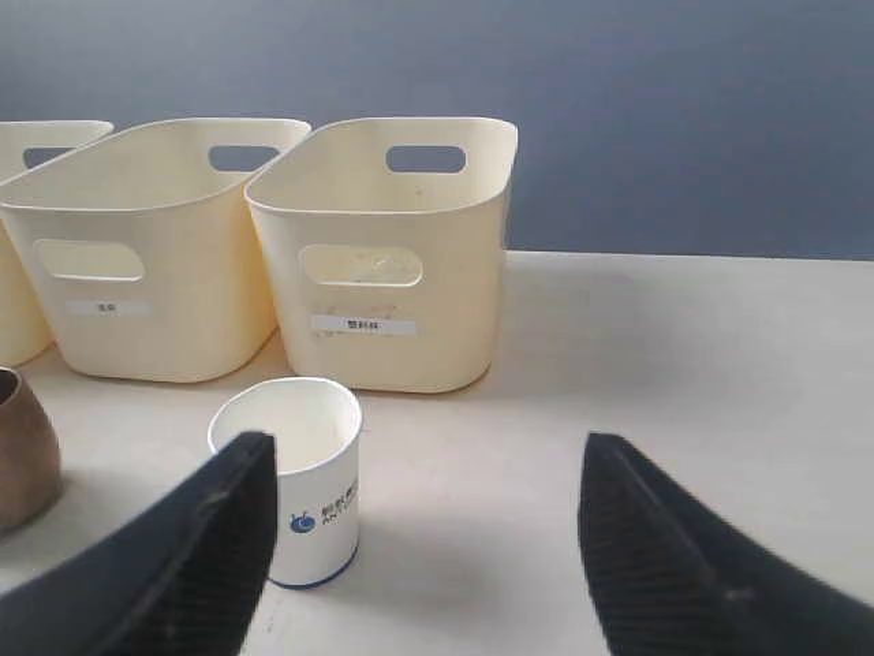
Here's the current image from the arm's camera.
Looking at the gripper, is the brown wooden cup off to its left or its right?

Left.

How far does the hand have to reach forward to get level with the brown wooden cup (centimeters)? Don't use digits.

Twenty-two centimetres.

